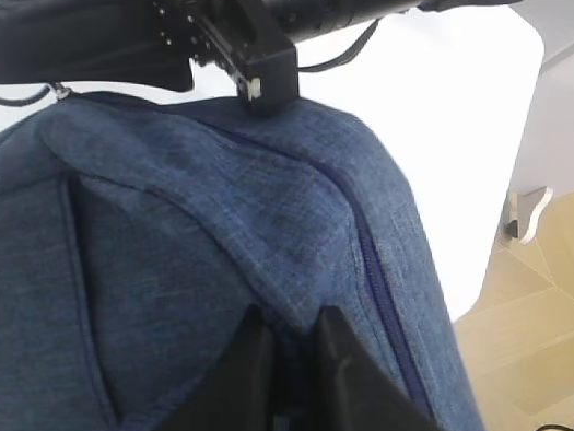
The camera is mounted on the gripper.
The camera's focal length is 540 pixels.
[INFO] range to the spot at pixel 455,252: 51 cm
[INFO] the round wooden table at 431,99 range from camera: No round wooden table in this image
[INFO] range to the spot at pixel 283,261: 11 cm
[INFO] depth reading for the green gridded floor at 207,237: Not visible
